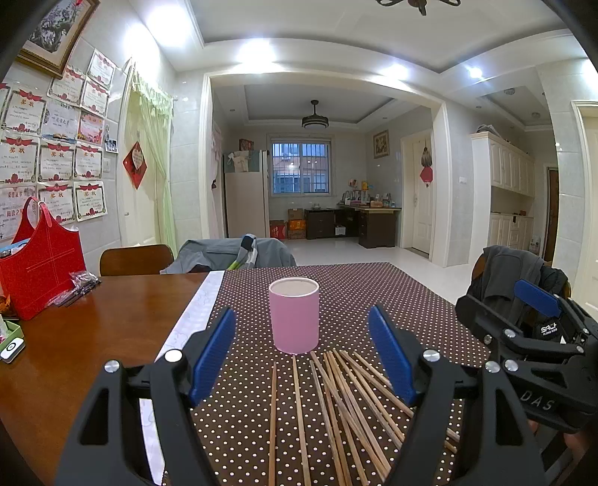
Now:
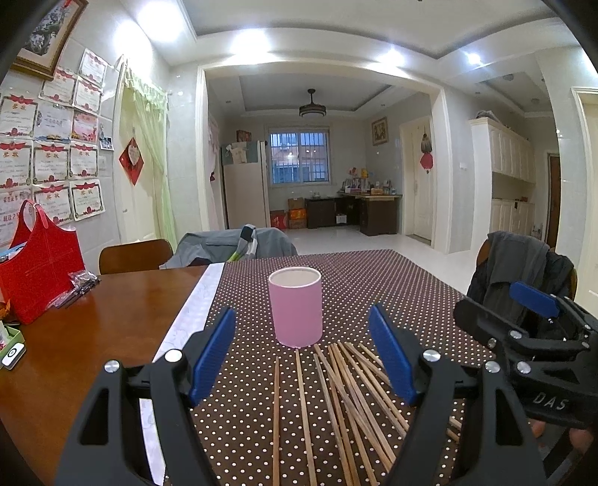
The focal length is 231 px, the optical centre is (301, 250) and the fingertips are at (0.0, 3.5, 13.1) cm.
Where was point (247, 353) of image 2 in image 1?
[246, 358]
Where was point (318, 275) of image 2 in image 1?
[316, 286]
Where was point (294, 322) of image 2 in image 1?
[292, 330]
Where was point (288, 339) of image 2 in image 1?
[285, 346]
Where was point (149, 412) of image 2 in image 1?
[149, 411]
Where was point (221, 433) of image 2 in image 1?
[220, 431]
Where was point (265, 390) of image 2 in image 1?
[263, 393]
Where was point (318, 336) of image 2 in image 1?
[315, 343]
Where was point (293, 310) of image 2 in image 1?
[292, 318]
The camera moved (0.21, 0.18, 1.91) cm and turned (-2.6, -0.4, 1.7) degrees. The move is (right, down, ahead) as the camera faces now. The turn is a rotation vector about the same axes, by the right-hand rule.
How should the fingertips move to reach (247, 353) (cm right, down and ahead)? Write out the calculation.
Match in image 1: (246, 358)
Lens distortion: too large to triangulate
Estimated depth ≈ 32.3 cm
Right of the camera ≈ -8.2 cm
Down from the camera ≈ 16.0 cm
Offset = (right, down, depth) - fingertips = (-8.2, 16.0, 32.3) - (0.0, 3.5, 13.1) = (-8.2, 12.5, 19.2) cm
Between the fingers? no
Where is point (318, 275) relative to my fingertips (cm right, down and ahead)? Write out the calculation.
Match in image 1: (316, 286)
Lens distortion: small
Without the rotation = (316, 286) rotated by (2.6, 0.4, -1.7) degrees = (318, 275)
Shift in x = 318 - 318 = 0 px, too small to triangulate
Estimated depth ≈ 35.4 cm
Right of the camera = (x - centre x) * depth / focal length = (318 - 301) * 35.4 / 231 = 2.6 cm
Down from the camera = (y - centre y) * depth / focal length = (275 - 250) * 35.4 / 231 = 3.8 cm
Offset = (right, down, depth) - fingertips = (2.6, 3.8, 35.4) - (0.0, 3.5, 13.1) = (2.6, 0.3, 22.3) cm
Between the fingers? no
